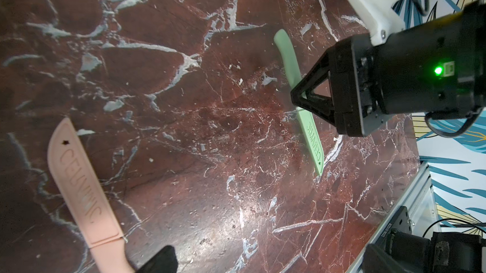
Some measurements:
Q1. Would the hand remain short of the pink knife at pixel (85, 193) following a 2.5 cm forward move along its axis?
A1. Yes.

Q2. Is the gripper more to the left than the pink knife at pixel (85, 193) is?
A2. No.

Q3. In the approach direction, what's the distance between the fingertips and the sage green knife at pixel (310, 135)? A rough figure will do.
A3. About 17 cm.

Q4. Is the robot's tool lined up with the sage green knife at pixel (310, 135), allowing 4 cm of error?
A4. No.

